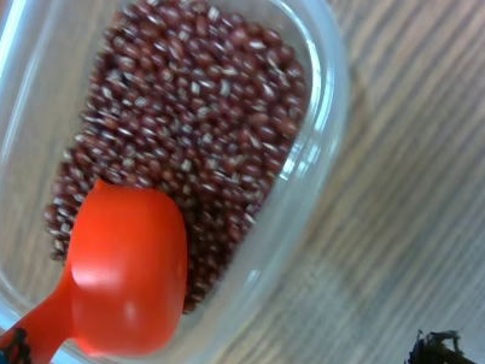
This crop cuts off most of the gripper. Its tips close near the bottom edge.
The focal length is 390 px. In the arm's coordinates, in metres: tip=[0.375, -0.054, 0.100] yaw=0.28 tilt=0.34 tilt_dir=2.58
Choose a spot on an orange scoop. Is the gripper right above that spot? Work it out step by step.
Orange scoop: pixel (111, 307)
Where the gripper would land: (270, 249)
Offset right in the picture ~ -0.046 m
Offset up in the picture ~ -0.003 m
Picture right, in the arm's axes = (cos(yaw), sin(yaw)) = (cos(0.28), sin(0.28)) = (0.961, 0.276)
Picture up, in the arm's axes = (-sin(yaw), cos(yaw)) = (-0.276, 0.961)
Move = offset right * picture right + offset up * picture up = -0.046 * (0.961, 0.276) + (-0.003) * (-0.276, 0.961) = (-0.043, -0.016) m
Goal = tip + move = (0.375, -0.054) + (-0.043, -0.016) = (0.332, -0.070) m
Distance to move = sqrt((-0.043)**2 + (-0.016)**2) = 0.046 m
Lined up (within 0.02 m)? 0.046 >= 0.02, so no
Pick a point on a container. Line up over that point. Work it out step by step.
Container: pixel (34, 91)
Where the gripper would land: (270, 249)
Offset right in the picture ~ -0.083 m
Offset up in the picture ~ 0.072 m
Picture right, in the arm's axes = (cos(yaw), sin(yaw)) = (cos(0.28), sin(0.28)) = (0.961, 0.276)
Picture up, in the arm's axes = (-sin(yaw), cos(yaw)) = (-0.276, 0.961)
Move = offset right * picture right + offset up * picture up = -0.083 * (0.961, 0.276) + 0.072 * (-0.276, 0.961) = (-0.100, 0.046) m
Goal = tip + move = (0.375, -0.054) + (-0.100, 0.046) = (0.275, -0.008) m
Distance to move = sqrt((-0.100)**2 + 0.046**2) = 0.110 m
Already lined up (within 0.02 m)? 0.110 >= 0.02, so no
